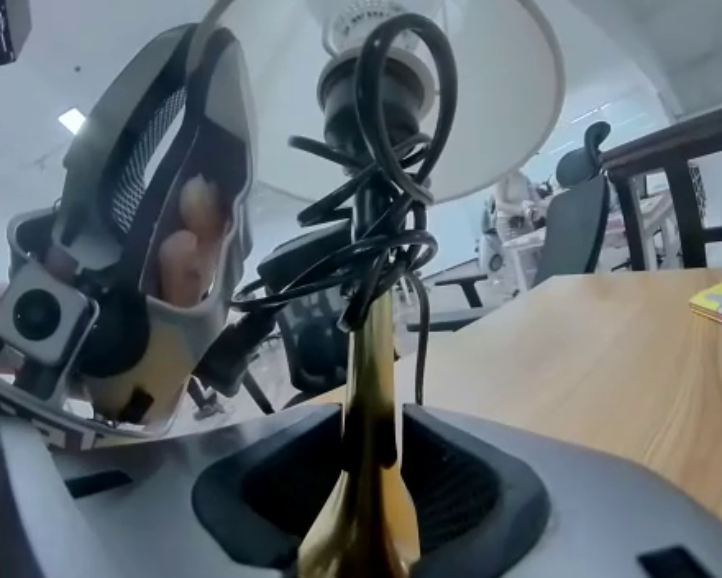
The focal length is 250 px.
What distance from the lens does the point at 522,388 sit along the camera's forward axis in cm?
22.3

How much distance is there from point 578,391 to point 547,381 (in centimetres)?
3.7

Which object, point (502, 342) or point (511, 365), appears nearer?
point (511, 365)

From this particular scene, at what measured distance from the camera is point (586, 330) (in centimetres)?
25.9

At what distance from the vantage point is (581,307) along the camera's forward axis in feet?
1.049

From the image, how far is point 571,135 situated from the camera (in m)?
3.399

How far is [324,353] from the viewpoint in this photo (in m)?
1.096

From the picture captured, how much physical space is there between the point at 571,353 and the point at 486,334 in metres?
0.155

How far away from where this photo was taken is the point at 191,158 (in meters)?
0.068

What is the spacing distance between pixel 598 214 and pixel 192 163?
2.431ft

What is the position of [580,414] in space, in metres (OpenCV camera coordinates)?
(0.182, 0.107, 0.153)

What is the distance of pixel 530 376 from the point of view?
9.18 inches

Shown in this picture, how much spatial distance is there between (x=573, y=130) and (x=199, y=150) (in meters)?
6.035

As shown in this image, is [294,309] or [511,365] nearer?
[511,365]

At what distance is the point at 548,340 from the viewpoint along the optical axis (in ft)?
0.932

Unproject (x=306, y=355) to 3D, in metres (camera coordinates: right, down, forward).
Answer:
(-0.252, 0.304, 1.105)

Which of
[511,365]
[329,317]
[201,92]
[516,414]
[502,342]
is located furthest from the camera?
[329,317]
